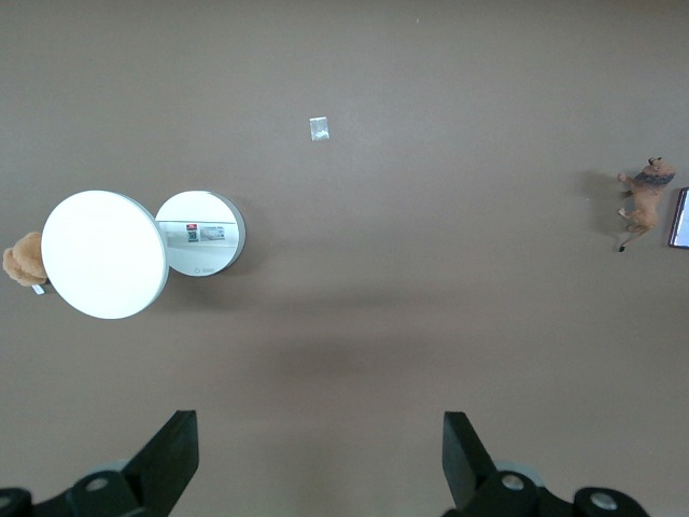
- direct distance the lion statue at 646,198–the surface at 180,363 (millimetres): 702
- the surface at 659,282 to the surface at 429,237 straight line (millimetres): 353
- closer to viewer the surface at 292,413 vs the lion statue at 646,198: lion statue at 646,198
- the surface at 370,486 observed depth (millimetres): 666
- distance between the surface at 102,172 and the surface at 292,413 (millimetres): 451
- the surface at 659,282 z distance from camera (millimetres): 615
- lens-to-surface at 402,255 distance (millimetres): 610
